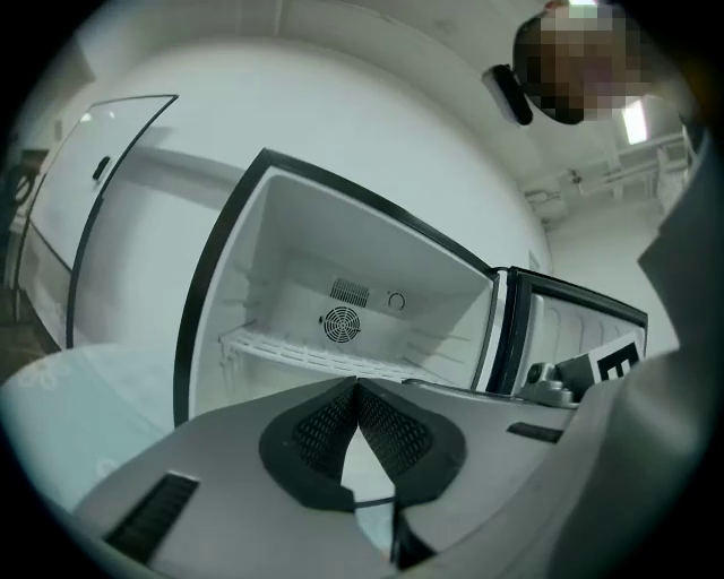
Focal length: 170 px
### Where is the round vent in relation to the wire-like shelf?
Above the shelf, on the back wall

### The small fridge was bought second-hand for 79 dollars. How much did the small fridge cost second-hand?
The small fridge cost 79 dollars.

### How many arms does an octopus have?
An octopus has eight arms.

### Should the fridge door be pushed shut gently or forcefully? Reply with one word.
Gently

### Which one is more distant from the lens: point (209, 364) or the round fan grille at (338, 327)?
That's the round fan grille at (338, 327).

### distance camera point (447, 292)
(Unit: cm)
Depth: 31.6 cm.

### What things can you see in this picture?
I can see an open fridge with a shelf inside, gripper jaws in front of it, white walls, and a person with a blurred face.

